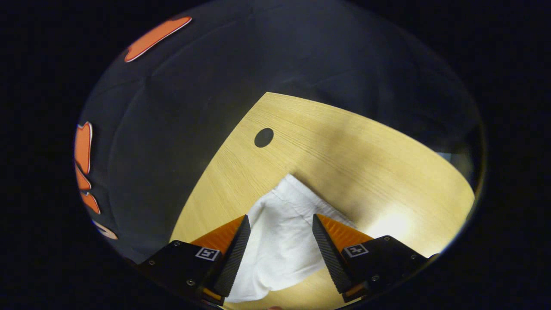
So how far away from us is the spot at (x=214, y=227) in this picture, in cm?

27.6 cm

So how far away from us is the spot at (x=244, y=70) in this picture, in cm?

27.9 cm

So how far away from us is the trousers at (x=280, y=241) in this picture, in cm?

18.3 cm

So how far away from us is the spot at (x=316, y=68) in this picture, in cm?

35.6 cm

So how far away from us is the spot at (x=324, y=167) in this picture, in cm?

21.4 cm

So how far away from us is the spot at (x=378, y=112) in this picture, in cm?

45.1 cm

